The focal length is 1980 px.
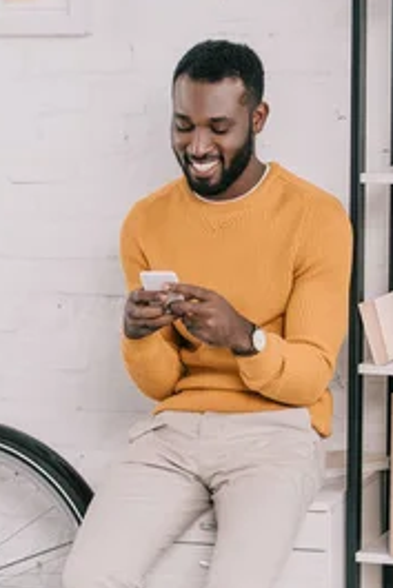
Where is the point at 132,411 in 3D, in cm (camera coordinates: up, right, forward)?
(-25, -13, 414)

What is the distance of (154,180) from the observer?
4.06 m

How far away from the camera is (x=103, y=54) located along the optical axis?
407 cm

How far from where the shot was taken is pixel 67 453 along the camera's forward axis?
4.19 m

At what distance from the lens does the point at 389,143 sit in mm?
3914

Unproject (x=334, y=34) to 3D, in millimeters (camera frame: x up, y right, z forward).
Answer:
(506, 268, 3931)

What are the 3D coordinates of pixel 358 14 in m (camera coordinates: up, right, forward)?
(0.50, 0.29, 3.60)

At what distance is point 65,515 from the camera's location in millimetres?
4175

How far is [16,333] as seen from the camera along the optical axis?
13.7ft

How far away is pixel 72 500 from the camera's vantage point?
157 inches

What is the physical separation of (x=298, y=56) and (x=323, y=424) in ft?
2.45

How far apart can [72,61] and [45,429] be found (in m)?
0.78

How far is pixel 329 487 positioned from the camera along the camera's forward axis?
3792 mm

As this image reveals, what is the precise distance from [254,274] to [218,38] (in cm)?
58

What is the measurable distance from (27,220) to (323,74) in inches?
27.3

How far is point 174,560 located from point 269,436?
0.95 ft

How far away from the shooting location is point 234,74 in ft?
12.0

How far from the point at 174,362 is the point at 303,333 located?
0.87ft
